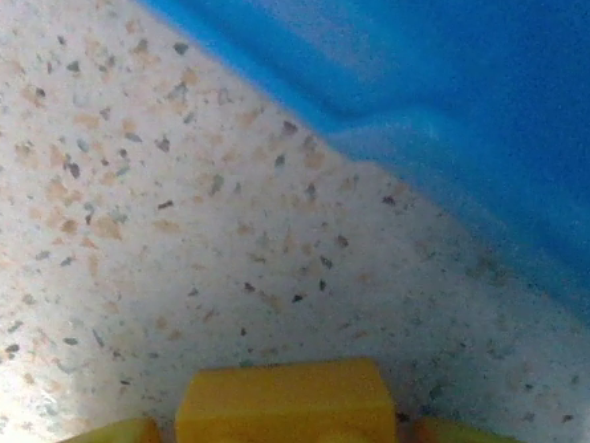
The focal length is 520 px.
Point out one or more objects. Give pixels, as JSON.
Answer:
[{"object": "tray", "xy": [487, 88]}]

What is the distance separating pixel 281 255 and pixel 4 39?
0.190ft

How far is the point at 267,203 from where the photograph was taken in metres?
0.088

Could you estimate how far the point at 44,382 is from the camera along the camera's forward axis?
8.9cm

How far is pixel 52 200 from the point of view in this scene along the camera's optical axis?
0.285 ft

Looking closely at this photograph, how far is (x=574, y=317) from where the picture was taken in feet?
0.296

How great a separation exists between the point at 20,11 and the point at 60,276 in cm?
4.4

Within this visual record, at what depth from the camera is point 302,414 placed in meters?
0.072

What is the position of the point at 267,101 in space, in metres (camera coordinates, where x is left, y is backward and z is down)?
(0.005, -0.087, -0.020)

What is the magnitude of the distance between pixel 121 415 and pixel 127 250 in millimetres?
30

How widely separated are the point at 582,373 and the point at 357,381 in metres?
0.044

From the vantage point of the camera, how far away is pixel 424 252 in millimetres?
90

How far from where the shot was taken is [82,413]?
3.54 inches

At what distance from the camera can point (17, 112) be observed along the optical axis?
0.281ft

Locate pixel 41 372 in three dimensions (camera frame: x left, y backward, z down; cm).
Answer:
(4.5, -8.9, 2.7)
